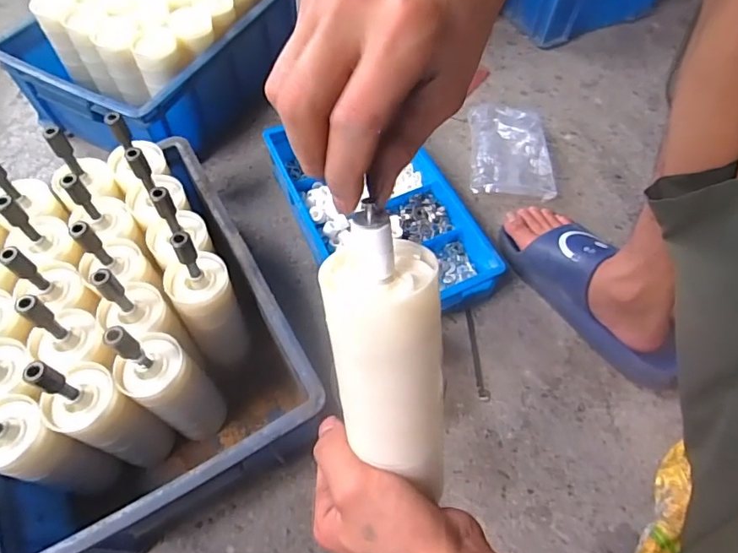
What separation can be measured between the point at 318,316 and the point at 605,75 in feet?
2.38

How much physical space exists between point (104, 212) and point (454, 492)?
1.612 feet

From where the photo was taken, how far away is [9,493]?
46.4cm

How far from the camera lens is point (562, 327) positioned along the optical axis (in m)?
0.68

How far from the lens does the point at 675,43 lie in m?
1.01

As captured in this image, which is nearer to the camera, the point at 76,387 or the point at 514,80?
the point at 76,387

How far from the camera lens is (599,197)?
79.1cm

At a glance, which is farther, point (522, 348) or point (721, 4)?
point (522, 348)

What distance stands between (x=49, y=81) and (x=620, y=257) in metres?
0.78

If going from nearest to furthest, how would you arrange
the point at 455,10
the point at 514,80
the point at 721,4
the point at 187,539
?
the point at 455,10
the point at 721,4
the point at 187,539
the point at 514,80

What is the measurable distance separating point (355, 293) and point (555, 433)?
46.2cm

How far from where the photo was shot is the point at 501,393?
24.93 inches

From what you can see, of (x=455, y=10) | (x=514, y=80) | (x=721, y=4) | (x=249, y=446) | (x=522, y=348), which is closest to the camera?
(x=455, y=10)

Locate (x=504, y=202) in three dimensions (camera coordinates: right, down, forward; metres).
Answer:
(0.209, -0.115, 0.779)

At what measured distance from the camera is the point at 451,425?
612mm

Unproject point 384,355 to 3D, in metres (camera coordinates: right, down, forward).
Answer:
(0.008, 0.038, 0.253)

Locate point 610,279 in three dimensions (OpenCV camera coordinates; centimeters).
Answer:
(28.2, 0.3, 59.1)

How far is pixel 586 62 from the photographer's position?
3.181 feet

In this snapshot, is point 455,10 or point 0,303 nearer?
point 455,10

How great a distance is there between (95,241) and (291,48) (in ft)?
1.17

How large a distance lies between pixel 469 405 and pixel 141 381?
369mm

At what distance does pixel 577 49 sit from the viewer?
99.1cm

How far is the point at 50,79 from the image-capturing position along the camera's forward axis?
70.0 cm
